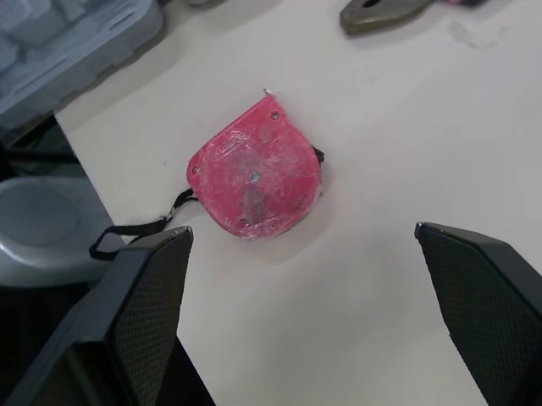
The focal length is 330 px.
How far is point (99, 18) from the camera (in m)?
0.186
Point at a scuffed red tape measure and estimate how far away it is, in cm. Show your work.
Pixel: (255, 177)
Edge pixels: (210, 214), (306, 140)
Apparent span = sqrt((306 - 210)**2 + (214 - 140)**2) = 121 px
True span ~ 5.7 cm
Distance from the camera = focal length * true span / apparent span = 330 * 5.7 / 121 = 15.5 cm
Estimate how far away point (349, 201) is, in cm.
16.4
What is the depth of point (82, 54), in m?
0.169
